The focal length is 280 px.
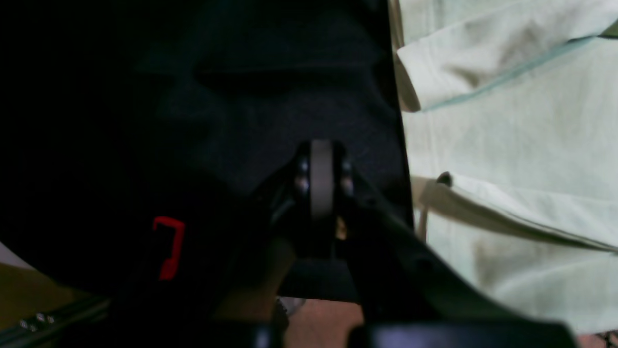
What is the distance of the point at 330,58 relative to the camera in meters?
0.202

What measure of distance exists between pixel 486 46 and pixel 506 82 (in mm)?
25

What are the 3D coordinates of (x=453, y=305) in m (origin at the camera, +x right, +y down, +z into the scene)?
(0.028, 0.026, 0.053)

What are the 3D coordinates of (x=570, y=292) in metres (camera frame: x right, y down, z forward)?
(0.159, 0.072, 0.162)

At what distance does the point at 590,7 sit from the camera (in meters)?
0.149

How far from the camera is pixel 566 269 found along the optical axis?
0.531 feet

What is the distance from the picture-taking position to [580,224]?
5.90 inches

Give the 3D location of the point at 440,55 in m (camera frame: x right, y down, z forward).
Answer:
(0.082, -0.074, 0.171)

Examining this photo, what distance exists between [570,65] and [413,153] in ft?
0.333

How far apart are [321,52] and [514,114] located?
0.134m

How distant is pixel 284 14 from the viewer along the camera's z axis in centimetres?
21.1

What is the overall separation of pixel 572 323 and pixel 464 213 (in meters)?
0.090

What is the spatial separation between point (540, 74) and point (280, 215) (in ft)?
0.593

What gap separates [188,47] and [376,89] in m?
0.154

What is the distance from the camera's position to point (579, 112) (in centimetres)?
15.6

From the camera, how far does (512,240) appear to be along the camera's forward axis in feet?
0.560

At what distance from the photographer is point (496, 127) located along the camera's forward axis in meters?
0.170

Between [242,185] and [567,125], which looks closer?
[567,125]

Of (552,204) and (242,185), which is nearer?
(552,204)

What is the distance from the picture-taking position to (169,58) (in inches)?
9.09
